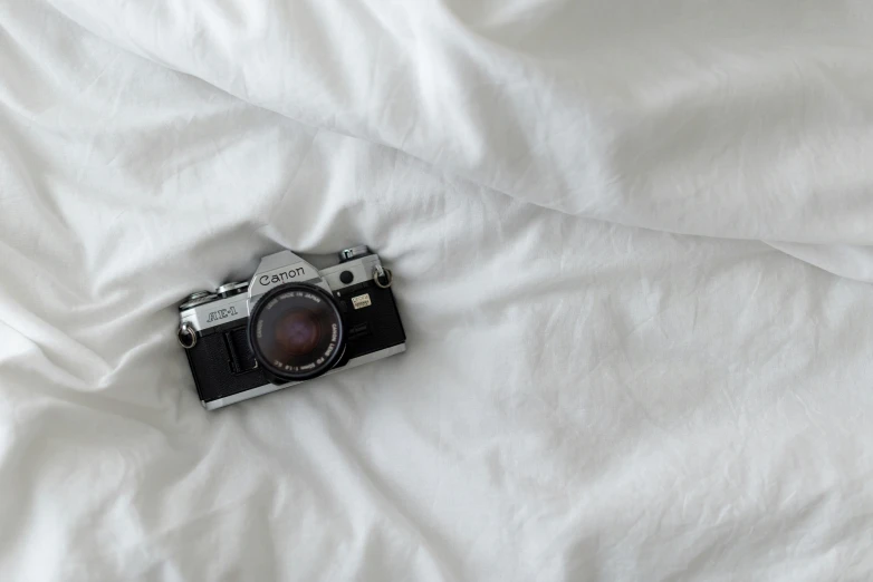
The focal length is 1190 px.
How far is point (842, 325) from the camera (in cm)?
77.2
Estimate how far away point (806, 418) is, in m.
0.764
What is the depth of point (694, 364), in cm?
77.5
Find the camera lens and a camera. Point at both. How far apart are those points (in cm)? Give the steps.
Camera lens: at (296, 332), depth ≈ 75.6 cm
Camera: at (288, 326), depth ≈ 75.6 cm
Gap across the image ≈ 0.7 cm
Depth gap = 75.6 - 75.6 = 0.0 cm
Distance = √(gap across the image² + depth gap²) = √(0.7² + 0.0²) = 0.7 cm
